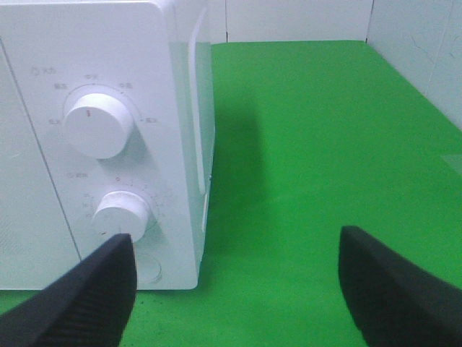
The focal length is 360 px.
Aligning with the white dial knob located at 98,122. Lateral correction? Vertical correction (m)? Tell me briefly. 0.075 m left and 0.018 m up, roughly.
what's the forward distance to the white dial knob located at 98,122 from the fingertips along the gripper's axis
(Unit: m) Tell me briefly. Around 0.104 m forward.
